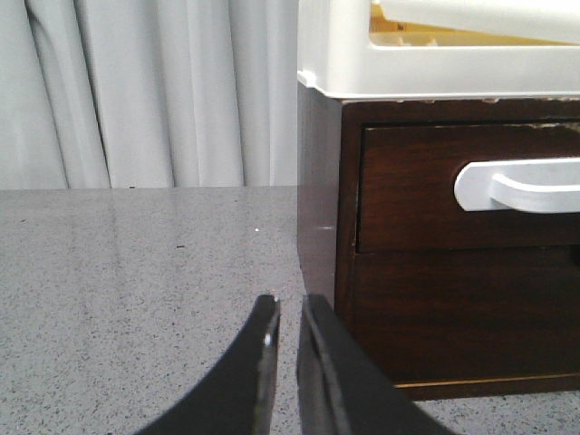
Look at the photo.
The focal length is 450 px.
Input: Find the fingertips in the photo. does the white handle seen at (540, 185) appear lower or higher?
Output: higher
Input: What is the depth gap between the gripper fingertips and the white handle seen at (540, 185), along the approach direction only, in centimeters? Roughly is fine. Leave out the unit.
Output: 14
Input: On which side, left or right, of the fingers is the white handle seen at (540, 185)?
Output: right
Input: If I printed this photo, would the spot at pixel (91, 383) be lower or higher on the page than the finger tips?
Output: lower
